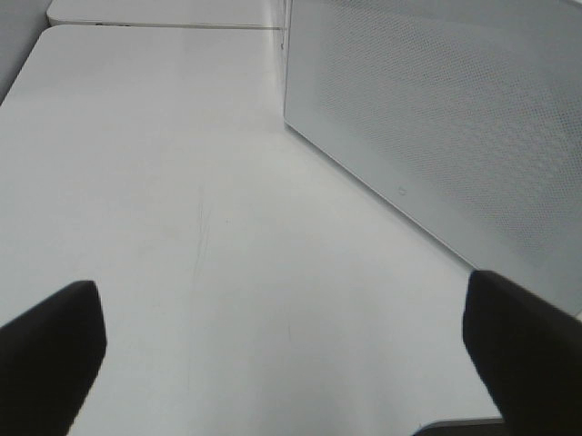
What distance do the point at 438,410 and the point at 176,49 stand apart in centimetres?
55.5

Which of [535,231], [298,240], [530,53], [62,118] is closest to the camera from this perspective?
[530,53]

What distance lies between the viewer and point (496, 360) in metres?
0.107

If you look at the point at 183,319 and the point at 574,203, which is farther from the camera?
the point at 183,319

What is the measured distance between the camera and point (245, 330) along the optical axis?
1.248ft

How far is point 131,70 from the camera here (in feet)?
2.005

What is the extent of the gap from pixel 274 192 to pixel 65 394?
1.260ft

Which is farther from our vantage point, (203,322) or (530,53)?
(203,322)

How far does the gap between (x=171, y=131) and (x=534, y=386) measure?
0.496 metres

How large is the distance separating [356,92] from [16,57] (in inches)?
18.52

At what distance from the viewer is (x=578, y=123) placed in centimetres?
28.3

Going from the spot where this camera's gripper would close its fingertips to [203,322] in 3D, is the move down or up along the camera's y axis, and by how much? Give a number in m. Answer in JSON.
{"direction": "down", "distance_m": 0.074}

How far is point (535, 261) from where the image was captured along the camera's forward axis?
359 mm

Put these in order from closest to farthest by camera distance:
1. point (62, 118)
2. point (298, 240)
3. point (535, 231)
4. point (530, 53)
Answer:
point (530, 53) < point (535, 231) < point (298, 240) < point (62, 118)

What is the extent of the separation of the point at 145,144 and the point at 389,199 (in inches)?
11.09

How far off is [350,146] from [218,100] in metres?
0.201

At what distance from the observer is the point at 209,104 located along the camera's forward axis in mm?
572

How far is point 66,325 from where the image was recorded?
102mm

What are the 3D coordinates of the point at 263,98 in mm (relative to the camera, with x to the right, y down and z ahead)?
(-34, -130, 583)

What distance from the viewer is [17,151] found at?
0.504 m

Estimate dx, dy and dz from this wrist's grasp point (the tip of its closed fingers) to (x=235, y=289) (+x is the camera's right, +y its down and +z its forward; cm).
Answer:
(-4.9, 5.1, 28.4)

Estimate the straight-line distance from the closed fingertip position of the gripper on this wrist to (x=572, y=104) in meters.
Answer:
0.254

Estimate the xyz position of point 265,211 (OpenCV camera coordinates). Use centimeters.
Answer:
(-2.5, 1.3, 46.4)

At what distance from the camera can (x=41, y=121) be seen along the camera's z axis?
1.762 feet

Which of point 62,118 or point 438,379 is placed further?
point 62,118

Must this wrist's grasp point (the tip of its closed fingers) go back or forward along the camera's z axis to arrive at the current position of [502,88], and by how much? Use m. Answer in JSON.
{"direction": "forward", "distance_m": 0.191}

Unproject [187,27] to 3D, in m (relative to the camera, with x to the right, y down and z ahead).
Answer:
(-0.154, -0.259, 0.686)
